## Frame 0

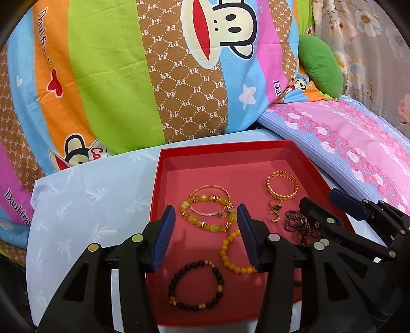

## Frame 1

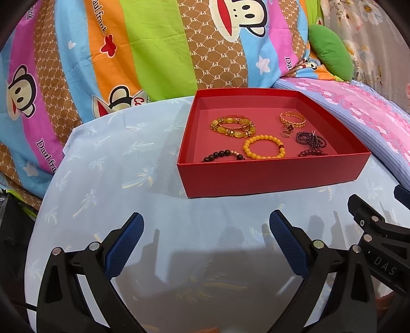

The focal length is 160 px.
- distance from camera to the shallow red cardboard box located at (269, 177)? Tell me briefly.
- Roughly 0.142 m.
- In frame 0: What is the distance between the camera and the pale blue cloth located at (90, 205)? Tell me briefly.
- 0.224 m, roughly.
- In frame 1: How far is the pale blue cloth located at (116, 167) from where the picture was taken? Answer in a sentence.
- I'd say 0.229 m.
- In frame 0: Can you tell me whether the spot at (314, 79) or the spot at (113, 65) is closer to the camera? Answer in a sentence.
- The spot at (113, 65) is nearer.
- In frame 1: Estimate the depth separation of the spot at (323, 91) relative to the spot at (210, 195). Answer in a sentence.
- It's 0.161 m farther away.
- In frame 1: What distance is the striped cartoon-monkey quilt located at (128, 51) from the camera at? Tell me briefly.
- About 0.273 m.
